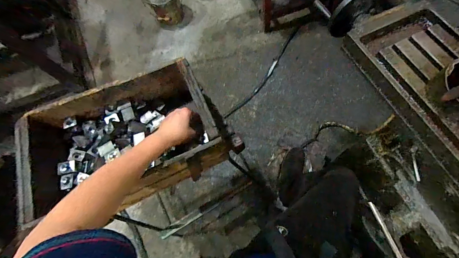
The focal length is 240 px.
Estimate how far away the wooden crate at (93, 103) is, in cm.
53.0
